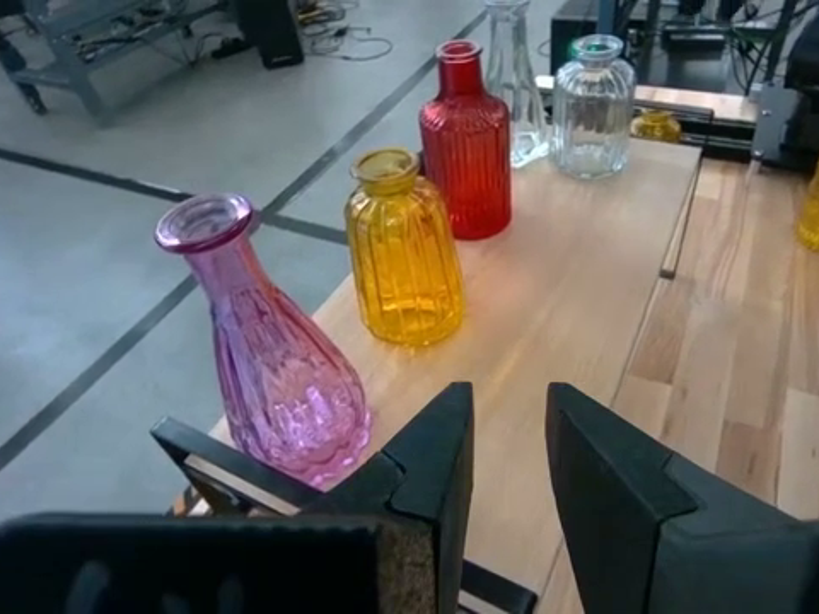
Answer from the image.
If you widened the canvas to add room next to the pink vase located at x=289, y=382 on the side away from the red vase located at x=464, y=116, which edge would you extend, right or left?
a) left
b) right
Answer:
a
Which side of the pink vase located at x=289, y=382, right or left, should a spoon go if it must sit between the pink vase located at x=289, y=382 and the red vase located at x=464, y=116 in the picture?
a) right
b) left
Answer:
a
Calling sorted(objects, key=lambda o: o.y) on pixel coordinates with y pointing down, which is last, the pink vase located at x=289, y=382 or the red vase located at x=464, y=116?
a) the red vase
b) the pink vase
Answer:
b
